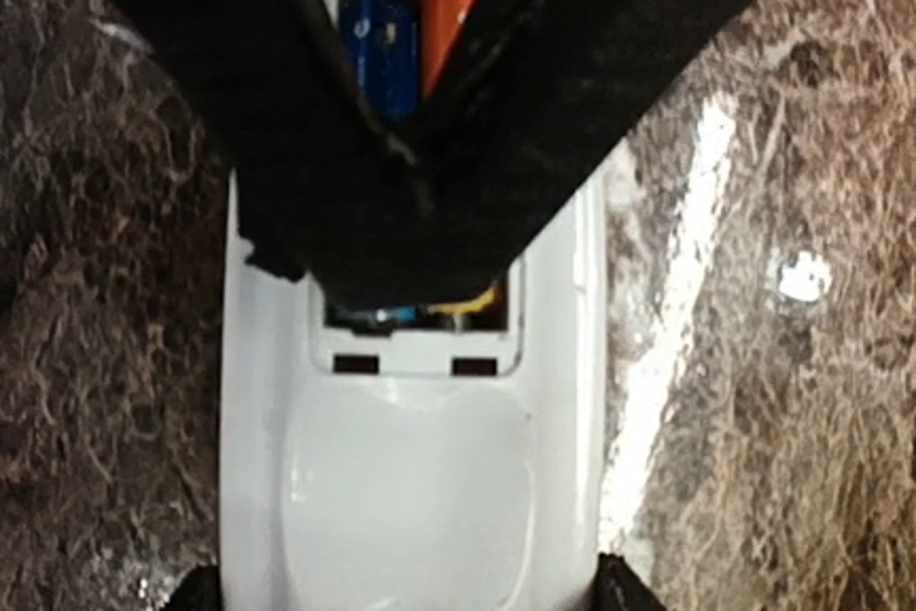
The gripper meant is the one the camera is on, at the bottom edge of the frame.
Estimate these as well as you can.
jaw alignment to the blue battery at (378,24):
Left: 0.00 m and up: 0.07 m
gripper approach distance the blue battery at (378,24):
0.03 m
